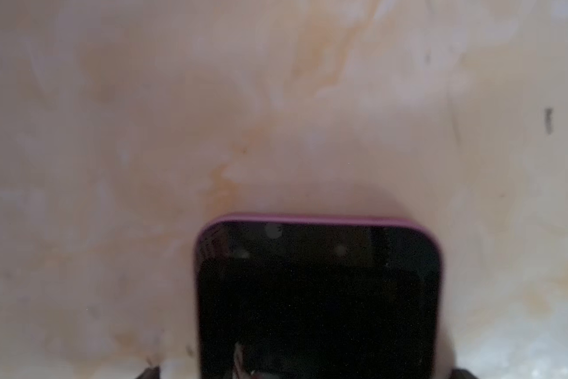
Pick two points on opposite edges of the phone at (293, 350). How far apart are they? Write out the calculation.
True span: about 7.4 cm
Edges: (199, 348), (434, 353)
Span in the image = sqrt((434 - 199)^2 + (353 - 348)^2) = 235 px
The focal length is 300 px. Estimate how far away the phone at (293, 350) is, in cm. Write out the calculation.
Distance = focal length * true span / span in the image = 300 * 7.4 / 235 = 9.4 cm
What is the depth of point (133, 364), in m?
0.11
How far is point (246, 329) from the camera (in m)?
0.09
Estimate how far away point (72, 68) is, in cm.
9.1
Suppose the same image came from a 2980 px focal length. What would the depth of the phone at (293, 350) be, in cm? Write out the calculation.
Distance = focal length * true span / span in the image = 2980 * 7.4 / 235 = 93.8 cm
